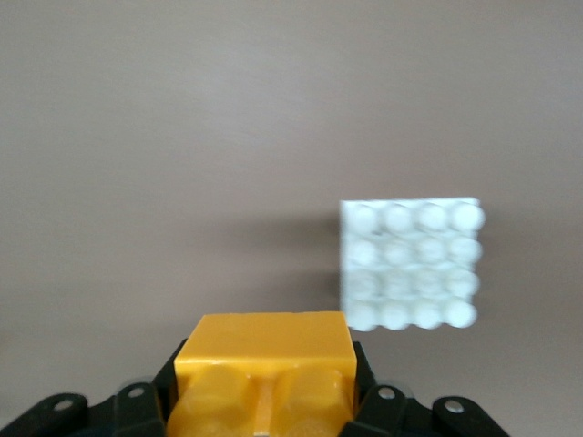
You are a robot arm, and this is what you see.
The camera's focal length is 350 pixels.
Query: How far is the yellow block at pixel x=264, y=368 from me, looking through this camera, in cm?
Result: That's 11.7 centimetres.
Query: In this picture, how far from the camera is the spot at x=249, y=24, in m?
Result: Roughly 0.303 metres.
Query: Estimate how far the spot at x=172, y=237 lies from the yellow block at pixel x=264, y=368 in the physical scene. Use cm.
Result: Around 24.8 centimetres.
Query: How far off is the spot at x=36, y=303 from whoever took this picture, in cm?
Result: Depth: 34.9 centimetres.
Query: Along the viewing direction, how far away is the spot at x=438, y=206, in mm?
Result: I'd estimate 323 millimetres.
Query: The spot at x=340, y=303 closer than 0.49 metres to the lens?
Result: yep
